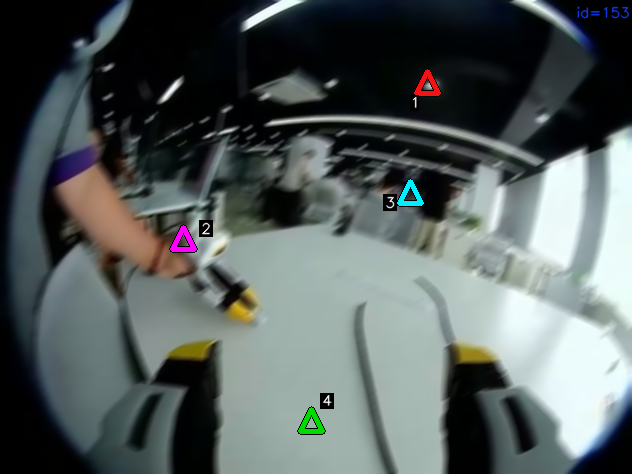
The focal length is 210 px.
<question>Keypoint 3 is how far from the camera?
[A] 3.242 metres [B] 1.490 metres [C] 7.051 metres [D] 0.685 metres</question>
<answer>A</answer>
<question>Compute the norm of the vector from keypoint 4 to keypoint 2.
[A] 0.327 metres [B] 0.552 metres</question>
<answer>A</answer>
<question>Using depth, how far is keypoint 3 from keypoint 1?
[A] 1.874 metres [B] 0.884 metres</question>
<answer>A</answer>
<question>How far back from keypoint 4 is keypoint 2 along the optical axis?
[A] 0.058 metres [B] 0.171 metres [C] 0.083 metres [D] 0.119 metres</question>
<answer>C</answer>
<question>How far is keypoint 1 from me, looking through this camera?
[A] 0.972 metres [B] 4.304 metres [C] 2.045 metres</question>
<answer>C</answer>
